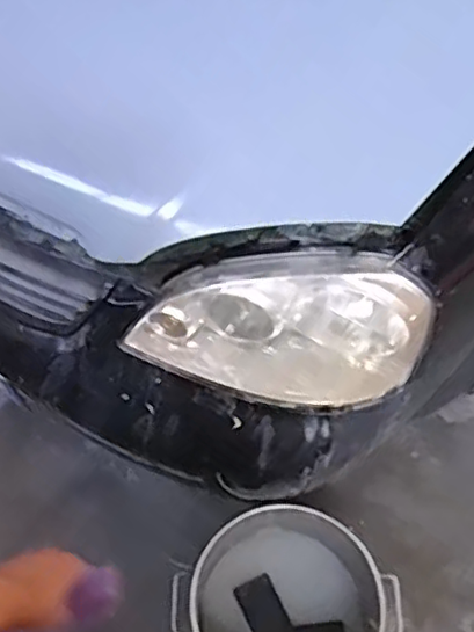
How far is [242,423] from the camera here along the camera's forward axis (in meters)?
1.023

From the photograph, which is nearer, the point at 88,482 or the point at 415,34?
the point at 415,34

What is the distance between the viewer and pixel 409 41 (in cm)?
107.9

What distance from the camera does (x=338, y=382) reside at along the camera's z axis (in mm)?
974

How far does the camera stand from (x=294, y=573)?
1.286m

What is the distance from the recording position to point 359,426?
3.402ft

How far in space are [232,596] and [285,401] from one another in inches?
19.31

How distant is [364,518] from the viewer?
1499mm

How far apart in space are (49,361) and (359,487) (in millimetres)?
796

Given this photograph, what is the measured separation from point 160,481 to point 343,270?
780mm

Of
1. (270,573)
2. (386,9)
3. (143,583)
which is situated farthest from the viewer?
(143,583)

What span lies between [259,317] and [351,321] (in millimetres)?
126

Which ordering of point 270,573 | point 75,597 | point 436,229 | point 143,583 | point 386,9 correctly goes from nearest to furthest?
point 75,597
point 436,229
point 386,9
point 270,573
point 143,583

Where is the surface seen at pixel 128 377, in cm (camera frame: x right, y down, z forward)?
(-16.4, 9.2, 106.3)

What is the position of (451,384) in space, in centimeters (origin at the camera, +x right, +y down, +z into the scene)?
(36.3, 11.6, 122.5)

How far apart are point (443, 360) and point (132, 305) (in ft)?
1.505

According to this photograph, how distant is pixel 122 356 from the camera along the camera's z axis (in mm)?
1055

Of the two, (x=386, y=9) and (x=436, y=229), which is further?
(x=386, y=9)

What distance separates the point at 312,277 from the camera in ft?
3.037

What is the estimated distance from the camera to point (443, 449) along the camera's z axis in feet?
5.237

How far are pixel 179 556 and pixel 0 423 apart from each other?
1.645 ft

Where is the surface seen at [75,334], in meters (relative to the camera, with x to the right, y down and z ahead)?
(-0.242, 0.028, 1.053)

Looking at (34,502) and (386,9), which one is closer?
(386,9)
